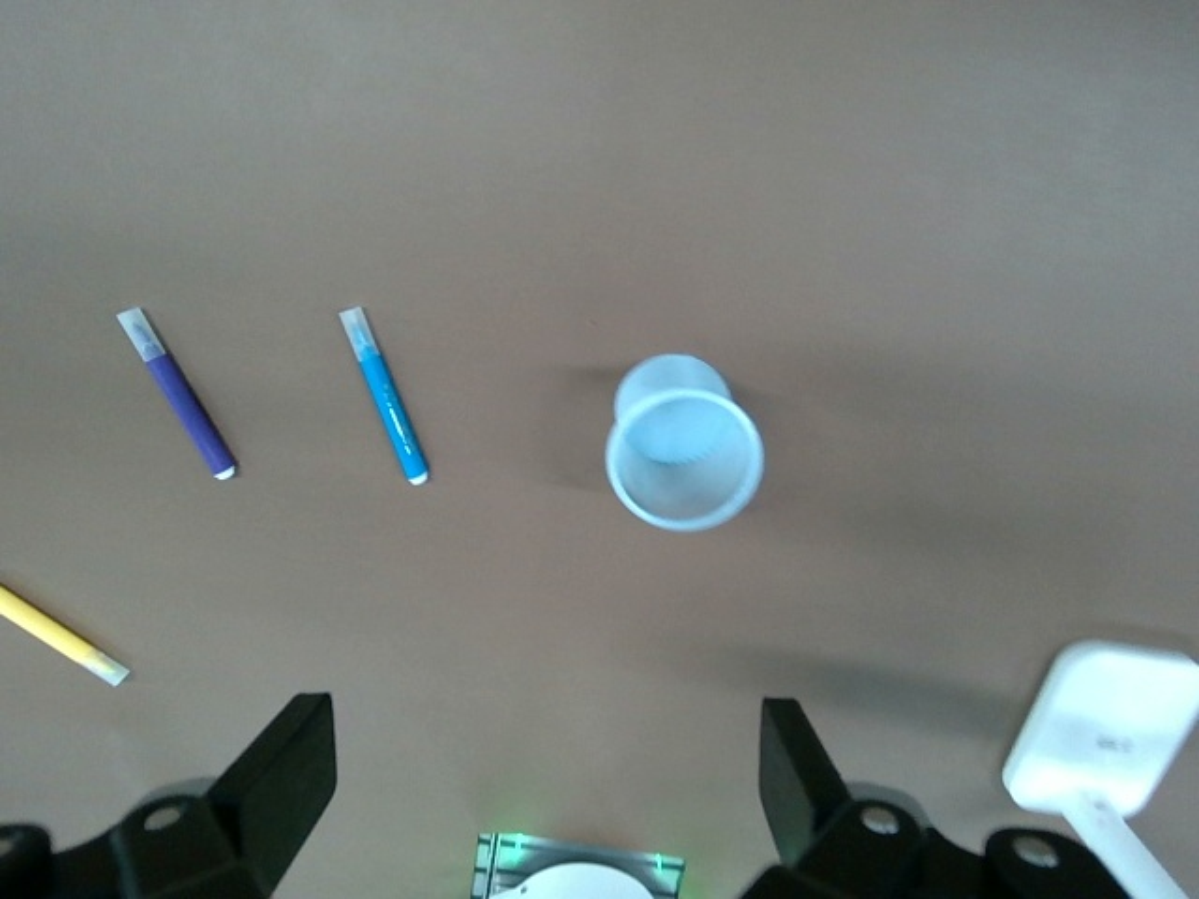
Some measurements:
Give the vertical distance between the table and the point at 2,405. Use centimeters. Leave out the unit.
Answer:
0.0
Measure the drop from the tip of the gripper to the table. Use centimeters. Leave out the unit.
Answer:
36.3
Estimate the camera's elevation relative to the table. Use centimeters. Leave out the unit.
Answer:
49.4
